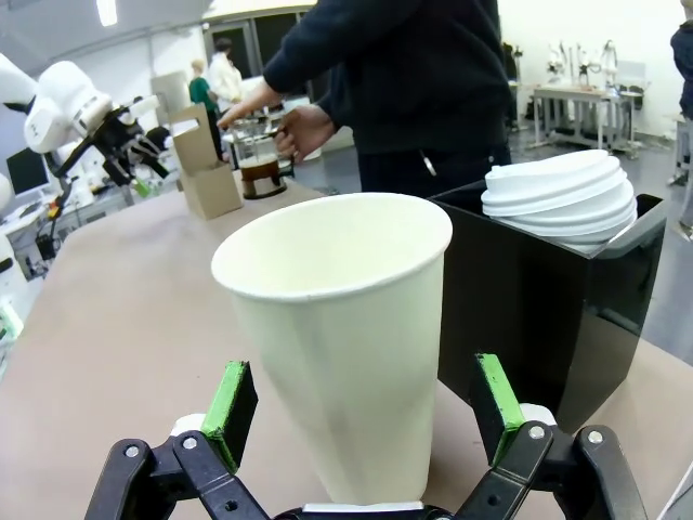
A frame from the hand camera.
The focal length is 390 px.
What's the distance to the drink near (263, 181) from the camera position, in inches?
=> 31.9in
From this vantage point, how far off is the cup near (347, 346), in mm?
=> 118mm
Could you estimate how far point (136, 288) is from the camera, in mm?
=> 524mm
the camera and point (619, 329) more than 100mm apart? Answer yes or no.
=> Yes
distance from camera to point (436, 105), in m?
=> 0.566m
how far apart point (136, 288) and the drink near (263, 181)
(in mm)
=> 381mm
